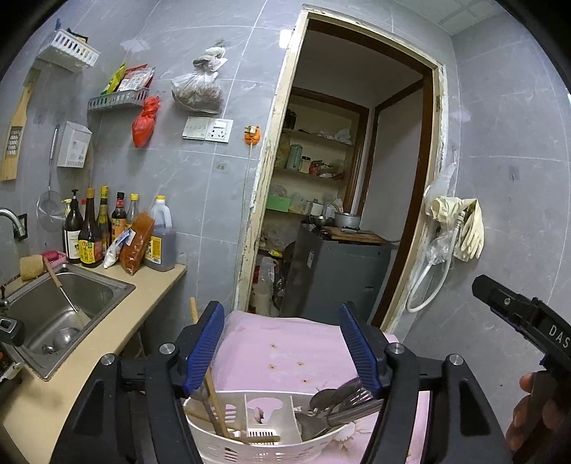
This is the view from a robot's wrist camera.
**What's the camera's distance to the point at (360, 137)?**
71.8 in.

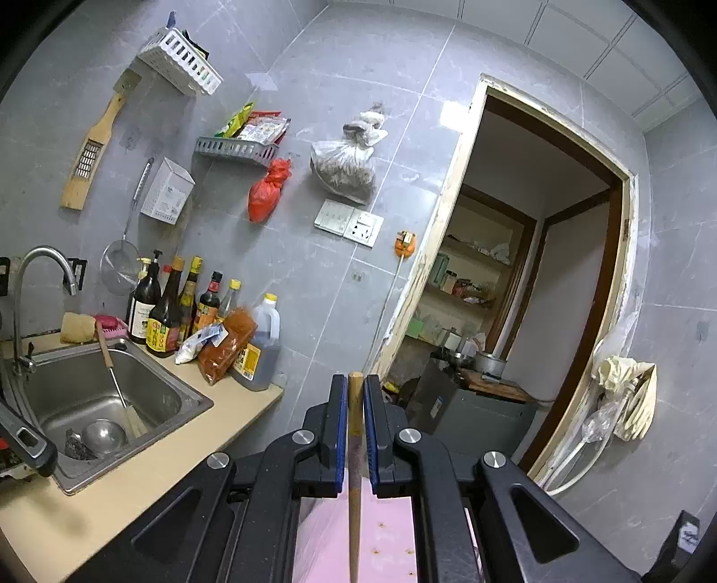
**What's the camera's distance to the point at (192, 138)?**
24.3 in.

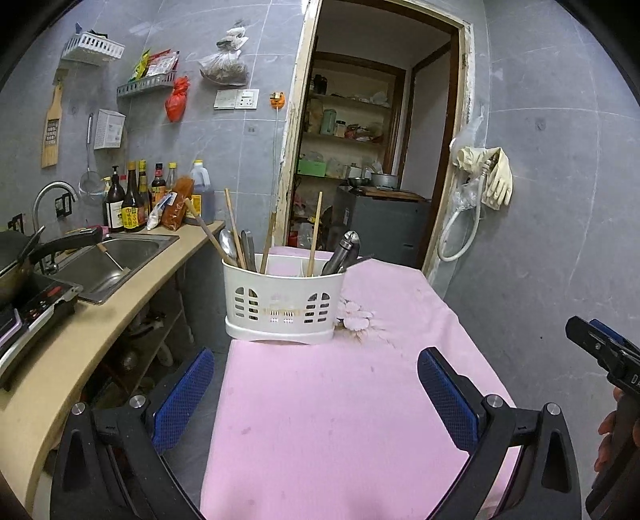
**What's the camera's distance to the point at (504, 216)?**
28.6 in.

